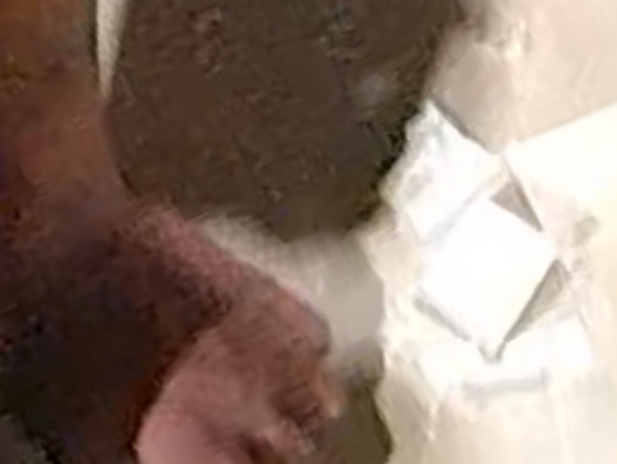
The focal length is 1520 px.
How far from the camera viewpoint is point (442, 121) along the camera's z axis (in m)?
0.58

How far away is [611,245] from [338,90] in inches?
4.85

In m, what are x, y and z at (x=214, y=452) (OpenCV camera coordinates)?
(-0.030, 0.071, 0.501)

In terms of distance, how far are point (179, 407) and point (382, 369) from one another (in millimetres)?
95

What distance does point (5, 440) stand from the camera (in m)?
0.53

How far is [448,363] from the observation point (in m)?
0.56

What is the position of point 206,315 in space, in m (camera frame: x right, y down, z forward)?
(-0.034, 0.028, 0.513)

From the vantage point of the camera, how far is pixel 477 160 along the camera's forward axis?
0.58 m

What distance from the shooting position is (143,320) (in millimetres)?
528

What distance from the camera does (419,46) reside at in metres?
0.59

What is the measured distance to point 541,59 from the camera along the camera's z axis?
584 mm

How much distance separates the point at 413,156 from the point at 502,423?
4.23 inches

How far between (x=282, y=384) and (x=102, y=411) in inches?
2.44

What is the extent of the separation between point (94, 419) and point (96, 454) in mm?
13

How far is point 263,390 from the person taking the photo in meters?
0.52

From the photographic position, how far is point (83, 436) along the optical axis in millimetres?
536

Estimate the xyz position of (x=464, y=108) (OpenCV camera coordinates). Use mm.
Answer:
(60, -48, 585)

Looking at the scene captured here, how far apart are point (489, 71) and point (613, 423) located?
0.469 ft
